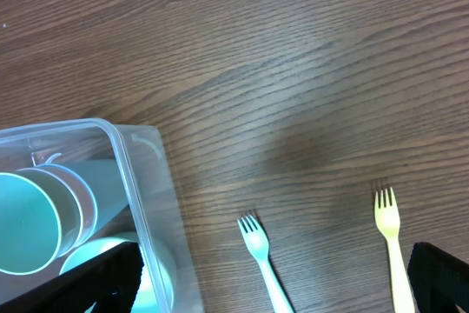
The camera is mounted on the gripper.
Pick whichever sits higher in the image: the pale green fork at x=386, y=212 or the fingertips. The pale green fork at x=386, y=212 is higher in the image.
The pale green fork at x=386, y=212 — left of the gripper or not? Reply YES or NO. NO
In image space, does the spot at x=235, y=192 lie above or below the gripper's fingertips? The spot at x=235, y=192 appears above the gripper's fingertips in the picture.
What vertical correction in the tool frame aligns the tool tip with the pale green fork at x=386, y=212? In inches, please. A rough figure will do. In the gripper's own frame, the vertical correction needed to align with the pale green fork at x=386, y=212 is 4 in down.
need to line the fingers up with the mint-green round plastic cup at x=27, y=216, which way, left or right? From what I can see, left.
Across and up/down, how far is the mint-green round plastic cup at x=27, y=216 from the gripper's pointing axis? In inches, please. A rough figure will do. The gripper should go 7 in left and 2 in down.
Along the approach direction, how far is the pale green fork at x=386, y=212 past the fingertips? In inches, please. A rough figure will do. 7 in from the fingertips.
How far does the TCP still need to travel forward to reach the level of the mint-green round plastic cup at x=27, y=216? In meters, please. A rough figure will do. Still 0.10 m.
